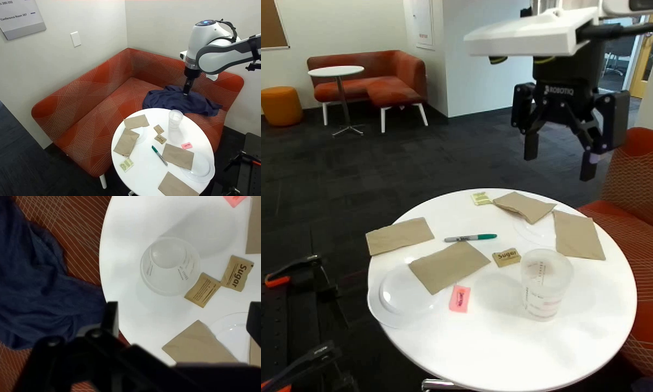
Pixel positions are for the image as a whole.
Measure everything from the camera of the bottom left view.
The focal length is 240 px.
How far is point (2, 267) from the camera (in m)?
0.717
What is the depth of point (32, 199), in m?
0.706
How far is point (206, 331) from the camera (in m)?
0.511
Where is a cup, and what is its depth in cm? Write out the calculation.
Position in the image: (170, 267)
Edge pixels: (149, 288), (190, 245)
Span in the image = sqrt((190 - 149)^2 + (288 - 245)^2) = 59 px
Real span ≈ 11.8 cm
Depth = focal length * real span / span in the image = 240 * 11.8 / 59 = 48.0 cm
